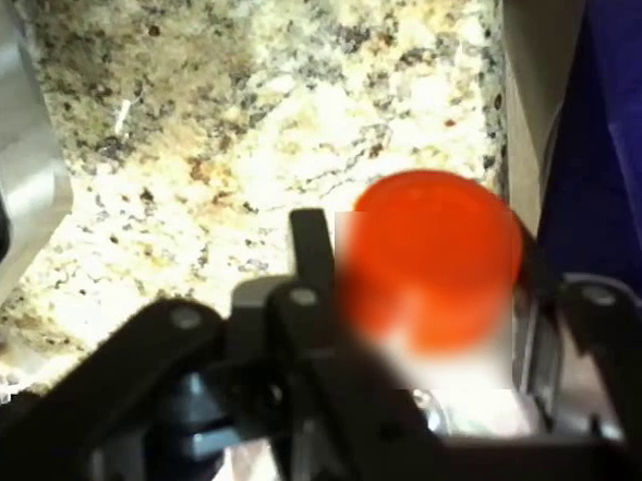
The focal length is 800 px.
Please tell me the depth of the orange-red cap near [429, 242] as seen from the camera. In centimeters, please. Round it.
14cm
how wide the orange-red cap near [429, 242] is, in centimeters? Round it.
3cm
